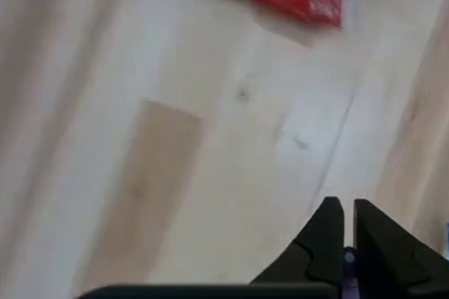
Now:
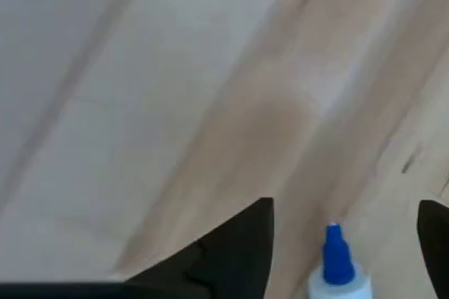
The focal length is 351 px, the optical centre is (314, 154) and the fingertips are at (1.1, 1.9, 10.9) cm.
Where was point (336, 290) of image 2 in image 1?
out of view
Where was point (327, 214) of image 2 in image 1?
[442, 215]
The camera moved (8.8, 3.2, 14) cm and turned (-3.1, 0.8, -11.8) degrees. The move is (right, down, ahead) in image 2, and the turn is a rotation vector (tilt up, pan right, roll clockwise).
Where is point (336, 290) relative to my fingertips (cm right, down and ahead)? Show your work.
Match in image 1: out of view, so can't triangulate
Depth: about 14.7 cm
Right of the camera = (x - centre x) * depth / focal length = (336 - 314) * 14.7 / 351 = 0.9 cm
Down from the camera = (y - centre y) * depth / focal length = (290 - 154) * 14.7 / 351 = 5.7 cm
Offset = (right, down, depth) - fingertips = (0.9, 5.7, 14.7) - (1.1, 1.9, 10.9) = (-0.2, 3.8, 3.8) cm
Between the fingers? no
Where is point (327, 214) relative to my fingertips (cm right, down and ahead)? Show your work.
Match in image 1: (442, 215)
Lens distortion: small
Without the rotation = (442, 215) rotated by (3.1, -0.8, 11.8) degrees = (422, 219)
Parallax in x = 422 - 327 = 95 px
Pixels from centre = 422 - 314 = 108 px
Depth = (focal length * move right - pixels from centre * move ahead) / parallax = (351 * 8.8 - 108 * 14) / 95 = (3088.8 - 1512) / 95 = 1576.8 / 95 = 16.6 cm
Right of the camera = (x - centre x) * depth / focal length = (327 - 314) * 16.6 / 351 = 0.6 cm
Down from the camera = (y - centre y) * depth / focal length = (214 - 154) * 16.6 / 351 = 2.8 cm
Offset = (right, down, depth) - fingertips = (0.6, 2.8, 16.6) - (1.1, 1.9, 10.9) = (-0.5, 0.9, 5.7) cm
Between the fingers? no
